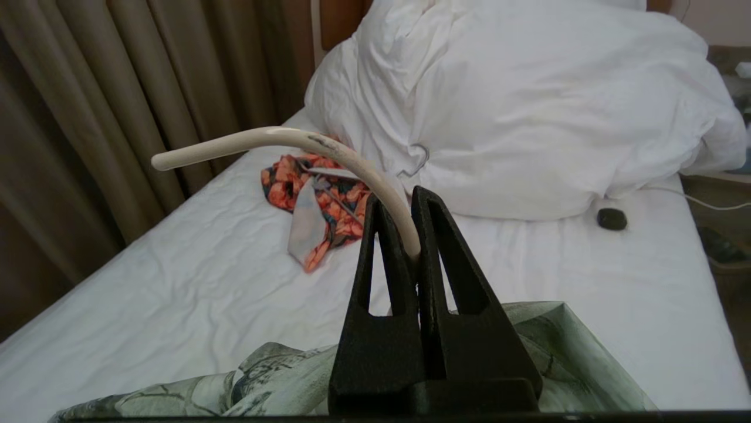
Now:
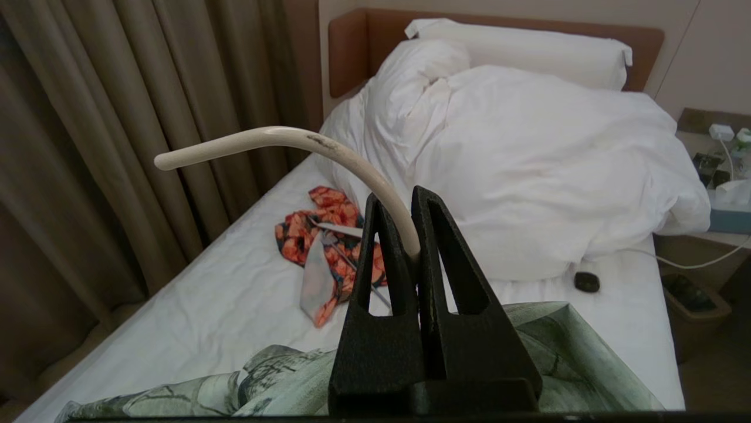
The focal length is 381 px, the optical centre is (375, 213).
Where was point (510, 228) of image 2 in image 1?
[525, 155]
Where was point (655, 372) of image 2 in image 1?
[699, 308]
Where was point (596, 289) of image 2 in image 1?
[623, 226]
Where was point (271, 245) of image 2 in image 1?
[257, 193]
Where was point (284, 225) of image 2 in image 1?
[271, 170]
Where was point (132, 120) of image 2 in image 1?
[105, 68]
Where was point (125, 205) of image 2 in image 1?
[101, 163]
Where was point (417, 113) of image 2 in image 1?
[417, 34]
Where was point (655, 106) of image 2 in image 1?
[684, 27]
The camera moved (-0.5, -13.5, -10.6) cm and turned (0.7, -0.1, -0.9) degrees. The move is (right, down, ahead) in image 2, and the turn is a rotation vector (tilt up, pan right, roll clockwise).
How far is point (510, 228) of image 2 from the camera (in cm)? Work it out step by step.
Match in image 1: (525, 155)
Lens distortion: small
Corrected for the turn = (525, 155) rotated by (-0.7, 0.1, 0.9) degrees = (526, 162)
Disparity in y = 162 − 228 = -66 px
Pixels from centre = 162 − 213 = -51 px
Depth = (focal length × move down − pixels from centre × move ahead) ÷ disparity = (381 × (-13.5) − (-51) × (-10.6)) ÷ (-66) = (-5143.5 − 540.6) ÷ (-66) = -5684.1 ÷ (-66) = 86.1 cm
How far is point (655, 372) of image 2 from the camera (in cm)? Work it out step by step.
Match in image 1: (699, 308)
Lens distortion: small
Corrected for the turn = (699, 308) rotated by (-0.7, 0.1, 0.9) degrees = (700, 318)
Disparity in y = 318 − 372 = -54 px
Pixels from centre = 318 − 213 = 105 px
Depth = (focal length × move down − pixels from centre × move ahead) ÷ disparity = (381 × (-13.5) − 105 × (-10.6)) ÷ (-54) = (-5143.5 − (-1113)) ÷ (-54) = -4030.5 ÷ (-54) = 74.6 cm
